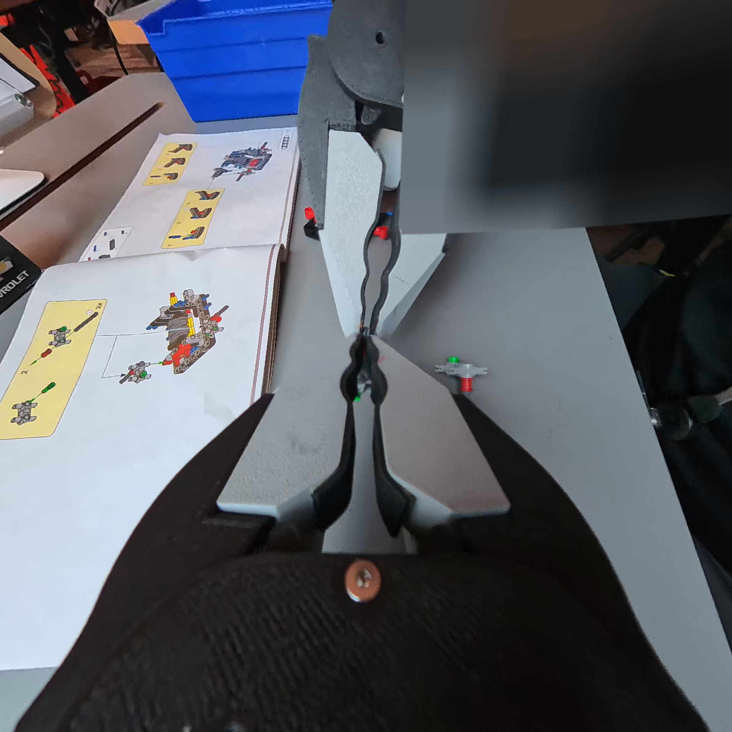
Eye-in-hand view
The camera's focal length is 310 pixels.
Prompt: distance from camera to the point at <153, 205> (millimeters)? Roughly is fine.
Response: 323 mm

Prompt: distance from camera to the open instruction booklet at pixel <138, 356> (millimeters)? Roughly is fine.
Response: 214 mm

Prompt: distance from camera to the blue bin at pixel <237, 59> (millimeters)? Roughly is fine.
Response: 389 mm

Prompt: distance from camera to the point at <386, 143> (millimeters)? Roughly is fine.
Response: 152 mm

